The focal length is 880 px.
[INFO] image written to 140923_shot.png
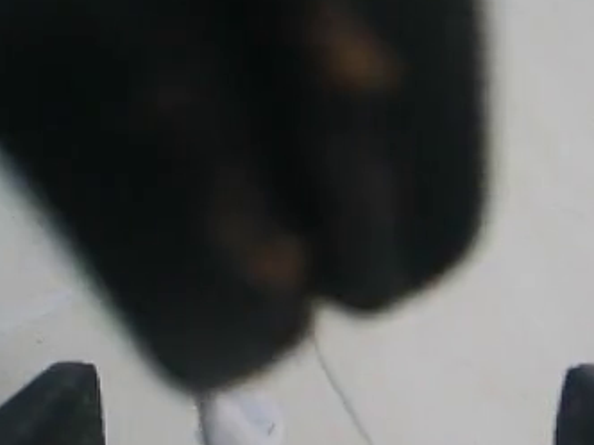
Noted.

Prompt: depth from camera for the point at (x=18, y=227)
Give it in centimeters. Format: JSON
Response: {"answer_cm": 59.9}

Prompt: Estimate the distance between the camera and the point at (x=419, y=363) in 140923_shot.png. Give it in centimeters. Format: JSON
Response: {"answer_cm": 43.3}

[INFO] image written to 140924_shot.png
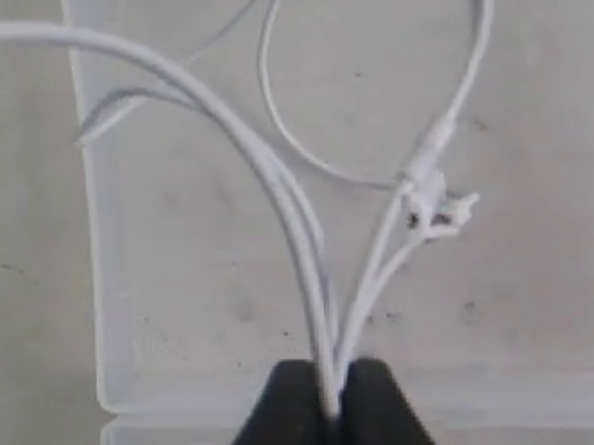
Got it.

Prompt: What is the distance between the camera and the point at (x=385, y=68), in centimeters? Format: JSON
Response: {"answer_cm": 19.0}

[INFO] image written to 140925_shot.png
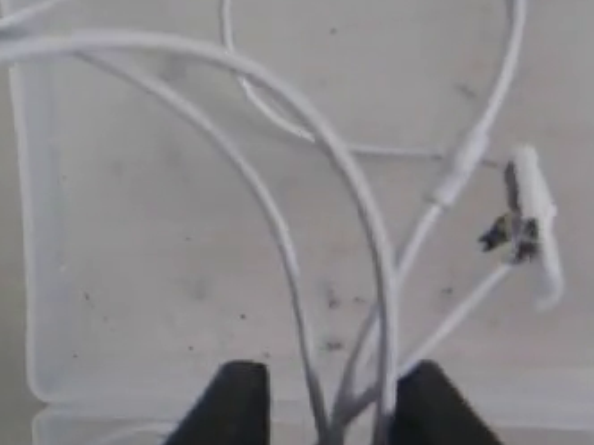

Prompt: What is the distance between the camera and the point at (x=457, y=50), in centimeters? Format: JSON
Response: {"answer_cm": 16.8}

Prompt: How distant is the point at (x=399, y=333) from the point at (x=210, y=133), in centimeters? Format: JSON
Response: {"answer_cm": 5.6}

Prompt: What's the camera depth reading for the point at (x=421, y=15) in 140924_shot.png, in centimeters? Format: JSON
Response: {"answer_cm": 18.7}

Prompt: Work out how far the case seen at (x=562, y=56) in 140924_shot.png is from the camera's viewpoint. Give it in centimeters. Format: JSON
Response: {"answer_cm": 18.3}

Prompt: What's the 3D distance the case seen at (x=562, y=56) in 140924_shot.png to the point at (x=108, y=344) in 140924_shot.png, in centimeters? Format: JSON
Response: {"answer_cm": 12.2}

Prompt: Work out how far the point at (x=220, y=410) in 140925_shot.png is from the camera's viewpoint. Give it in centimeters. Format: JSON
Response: {"answer_cm": 10.1}

